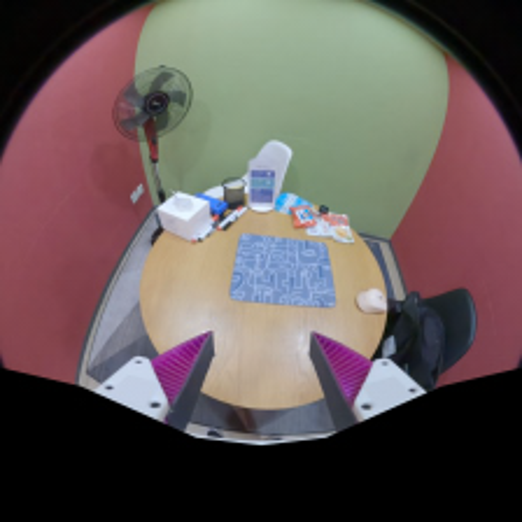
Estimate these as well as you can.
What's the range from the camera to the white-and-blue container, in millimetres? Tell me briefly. It's 670 mm away.
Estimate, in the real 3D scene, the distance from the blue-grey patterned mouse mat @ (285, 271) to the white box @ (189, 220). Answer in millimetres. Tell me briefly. It comes to 330 mm.
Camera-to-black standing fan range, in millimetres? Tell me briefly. The camera is 637 mm from the black standing fan.
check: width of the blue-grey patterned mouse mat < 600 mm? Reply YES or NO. YES
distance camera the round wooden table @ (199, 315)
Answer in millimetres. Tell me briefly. The camera is 492 mm from the round wooden table.
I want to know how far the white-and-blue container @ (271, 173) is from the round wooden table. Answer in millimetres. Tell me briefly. About 517 mm, straight-line.
